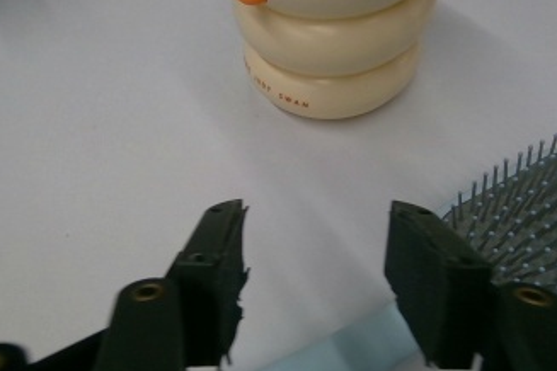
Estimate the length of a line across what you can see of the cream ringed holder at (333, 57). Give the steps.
Physical span ~ 9.4 cm
Edge pixels: (244, 58), (418, 58)
Span in pixels = 418 - 244 = 174 px
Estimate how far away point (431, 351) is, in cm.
7.6
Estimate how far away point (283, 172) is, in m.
0.204
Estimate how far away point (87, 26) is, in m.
0.281
